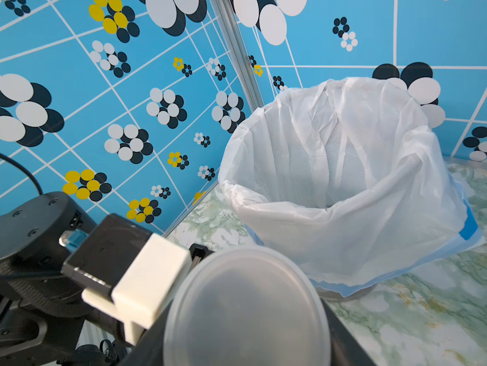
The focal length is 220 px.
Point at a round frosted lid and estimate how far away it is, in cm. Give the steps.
Location: (268, 336)
Edge pixels: (168, 315), (325, 315)
Apparent size = 325 − 168 = 157 px
Physical size ≈ 5.3 cm
Distance = focal length × physical size / apparent size = 220 × 5.3 / 157 = 7.4 cm
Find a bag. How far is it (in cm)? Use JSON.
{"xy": [339, 187], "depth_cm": 42.6}
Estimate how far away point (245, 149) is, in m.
0.317
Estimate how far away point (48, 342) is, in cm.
17.8
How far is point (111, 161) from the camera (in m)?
0.562
